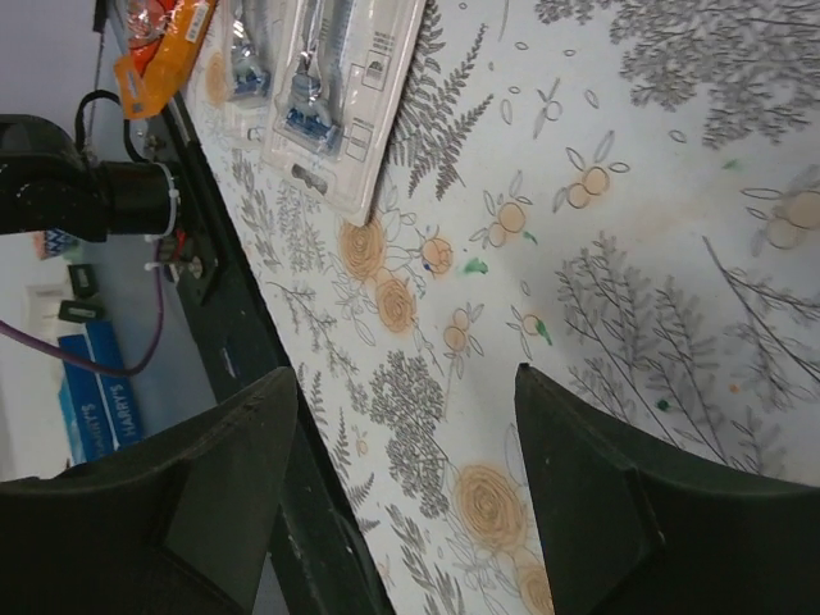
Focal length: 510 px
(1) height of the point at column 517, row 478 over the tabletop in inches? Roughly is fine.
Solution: Its height is 0 in.
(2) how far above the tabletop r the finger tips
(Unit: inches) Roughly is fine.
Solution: The tips are 3 in up.
